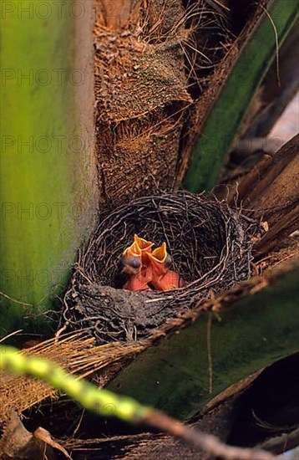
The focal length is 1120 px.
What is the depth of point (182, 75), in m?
0.723
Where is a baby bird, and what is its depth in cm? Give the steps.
Position in the image: (137, 265)
Opposite edges: (136, 290), (138, 236)
Size in pixels = √((138 - 136)² + (290 - 236)²) = 54 px
Real size ≈ 3.8 cm
Distance = focal length · real size / size in pixels = 1120 · 3.8 / 54 = 78.8 cm
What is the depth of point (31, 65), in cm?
58.9
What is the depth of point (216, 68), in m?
0.758
